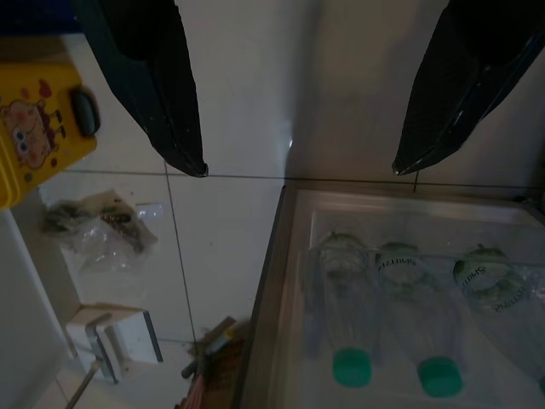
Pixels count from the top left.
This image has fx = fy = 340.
**Question:** Depth of point [123, 230] from the viewer? In cm, please. No need to be exact.
**Answer:** 80

**Question:** Could you tell me how far apart point [187, 317] and point [112, 352] really are? In cm, please. No need to be exact.
**Answer:** 23

**Question:** How much distance separates the camera from point [187, 317]? In cm, please. No need to be exact.
**Answer:** 94

